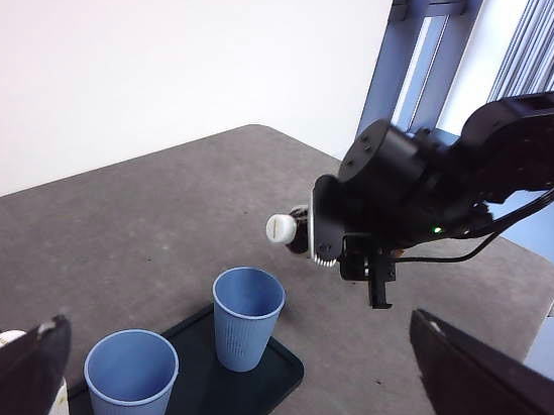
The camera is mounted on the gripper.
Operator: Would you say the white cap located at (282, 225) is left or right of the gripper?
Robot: right
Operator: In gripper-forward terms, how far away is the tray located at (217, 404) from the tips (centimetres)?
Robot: Still 31.1 cm.
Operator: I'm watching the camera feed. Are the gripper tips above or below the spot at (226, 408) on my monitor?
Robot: The gripper tips appear above the spot at (226, 408) in the photo.
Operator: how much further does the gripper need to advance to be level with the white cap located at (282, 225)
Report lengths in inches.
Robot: Around 12.9 in to go.
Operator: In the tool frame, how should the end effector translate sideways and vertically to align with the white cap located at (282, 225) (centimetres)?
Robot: Move the gripper 4.0 cm to the right and 10.2 cm down.
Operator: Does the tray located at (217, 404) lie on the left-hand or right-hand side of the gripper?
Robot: Confirmed: left.
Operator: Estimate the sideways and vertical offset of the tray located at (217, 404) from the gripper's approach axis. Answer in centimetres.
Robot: The sideways and vertical offset from the gripper's axis to the tray located at (217, 404) is 2.9 cm to the left and 31.4 cm down.
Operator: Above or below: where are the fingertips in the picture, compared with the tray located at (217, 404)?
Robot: In the picture, the fingertips are above the tray located at (217, 404).
